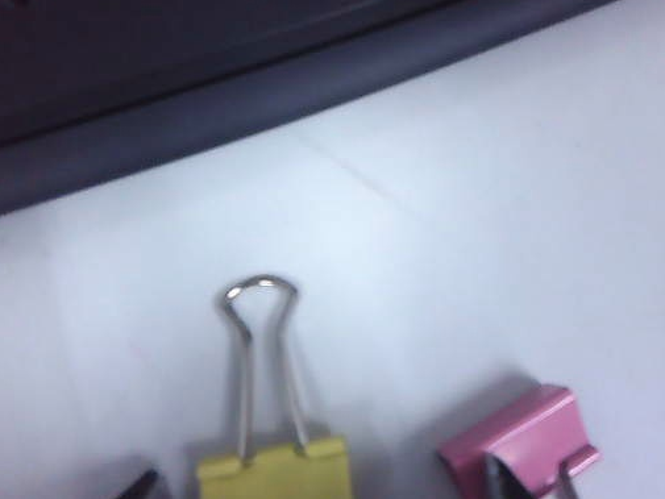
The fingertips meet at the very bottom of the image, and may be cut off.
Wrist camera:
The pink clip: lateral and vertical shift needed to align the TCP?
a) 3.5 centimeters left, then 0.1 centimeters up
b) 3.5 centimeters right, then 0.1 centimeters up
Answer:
b
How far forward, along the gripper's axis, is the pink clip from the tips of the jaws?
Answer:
0.9 centimeters
